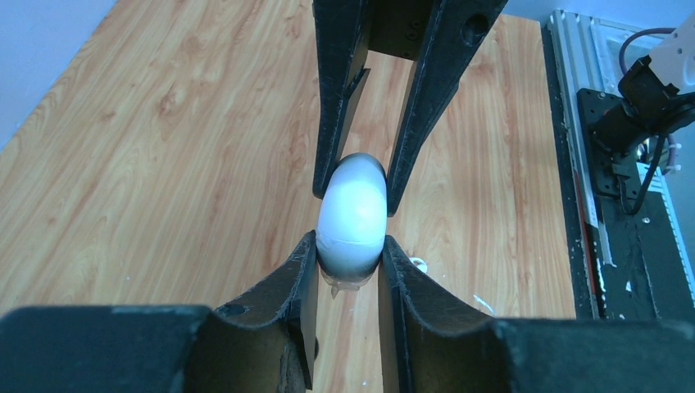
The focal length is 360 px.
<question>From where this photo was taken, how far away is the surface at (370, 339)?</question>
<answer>14.7 in</answer>
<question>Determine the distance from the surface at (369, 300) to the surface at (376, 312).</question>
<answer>0.6 in</answer>
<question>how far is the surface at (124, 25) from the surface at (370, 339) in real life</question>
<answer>22.4 in</answer>
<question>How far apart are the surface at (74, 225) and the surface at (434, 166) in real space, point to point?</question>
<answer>17.2 in</answer>
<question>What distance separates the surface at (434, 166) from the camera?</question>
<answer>19.0 in</answer>
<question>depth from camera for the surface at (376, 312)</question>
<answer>15.2 in</answer>
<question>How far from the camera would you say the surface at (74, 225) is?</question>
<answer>15.2 in</answer>
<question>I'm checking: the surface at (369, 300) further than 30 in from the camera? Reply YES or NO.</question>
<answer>NO</answer>
